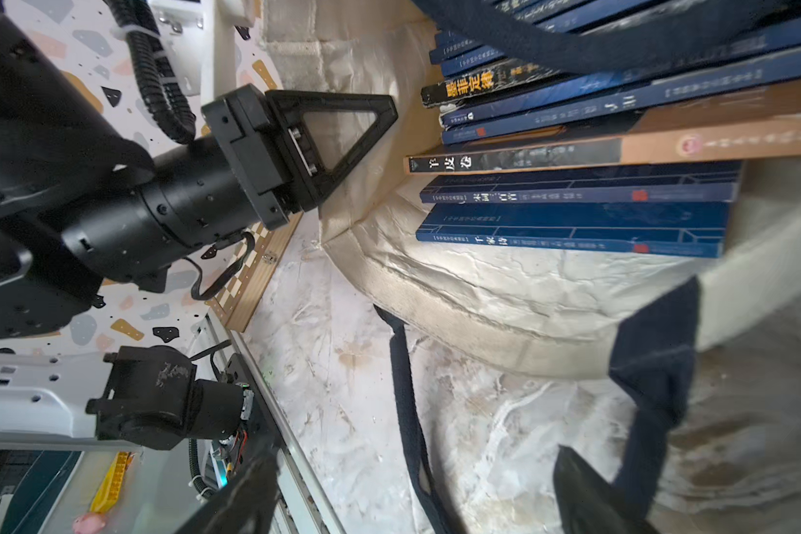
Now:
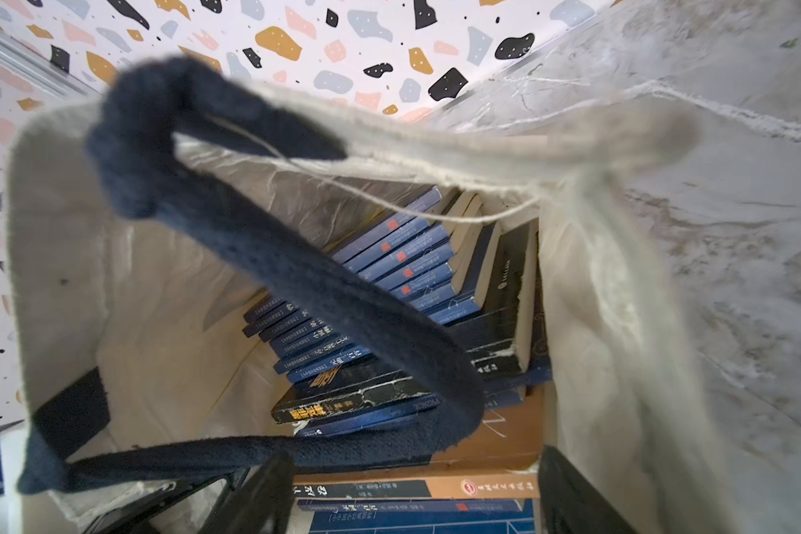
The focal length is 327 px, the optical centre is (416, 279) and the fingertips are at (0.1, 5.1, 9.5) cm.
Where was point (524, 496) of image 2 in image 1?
[776, 159]
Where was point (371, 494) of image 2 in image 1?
[531, 163]
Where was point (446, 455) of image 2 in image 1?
[665, 116]
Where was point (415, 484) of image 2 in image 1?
[604, 146]
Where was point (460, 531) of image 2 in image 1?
[608, 233]
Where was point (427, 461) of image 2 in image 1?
[635, 119]
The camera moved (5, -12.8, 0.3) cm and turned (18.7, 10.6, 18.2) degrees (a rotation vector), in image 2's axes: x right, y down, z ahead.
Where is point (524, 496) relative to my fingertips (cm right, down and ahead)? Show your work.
Match in image 1: (776, 159)
Lens distortion: small
Corrected for the turn = (776, 159) rotated by (-18.7, -10.6, -18.2) degrees = (614, 205)
Parallax in y = 205 - 496 = -291 px
Pixels from centre = 205 - 279 = -74 px
Depth = (focal length * move down - pixels from centre * move ahead) / parallax = (327 * (-12.8) - (-74) * 0.3) / (-291) = (-4185.6 - (-22.2)) / (-291) = -4163.4 / (-291) = 14.3 cm
Right of the camera ≈ 4.7 cm
Down from the camera ≈ 8.9 cm
From the fingertips = (right, down, depth) - fingertips = (4.7, 8.9, 14.3) - (0.1, 5.1, 9.5) = (4.6, 3.8, 4.8) cm
Between the fingers? no
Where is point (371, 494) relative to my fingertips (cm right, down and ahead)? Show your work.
Match in image 1: (531, 163)
Lens distortion: small, but non-square pixels can throw off triangulation
Depth ≈ 19.7 cm
Right of the camera ≈ -2.7 cm
Down from the camera ≈ 12.1 cm
From the fingertips = (right, down, depth) - fingertips = (-2.7, 12.1, 19.7) - (0.1, 5.1, 9.5) = (-2.8, 7.0, 10.2) cm
Between the fingers? no
